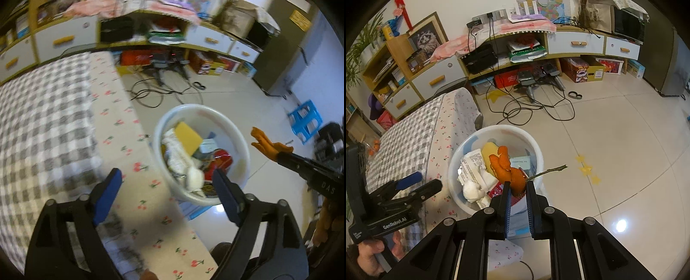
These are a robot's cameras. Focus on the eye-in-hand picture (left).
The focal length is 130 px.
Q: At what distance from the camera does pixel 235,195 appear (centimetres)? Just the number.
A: 7.1
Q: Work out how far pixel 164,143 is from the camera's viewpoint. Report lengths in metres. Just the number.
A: 0.212
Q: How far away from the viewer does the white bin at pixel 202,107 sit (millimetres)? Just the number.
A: 255
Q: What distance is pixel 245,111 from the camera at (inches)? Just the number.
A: 33.5
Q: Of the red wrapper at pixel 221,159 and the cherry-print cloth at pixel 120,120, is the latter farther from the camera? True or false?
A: False.
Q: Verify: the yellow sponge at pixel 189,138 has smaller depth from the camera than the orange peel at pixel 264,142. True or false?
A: False.
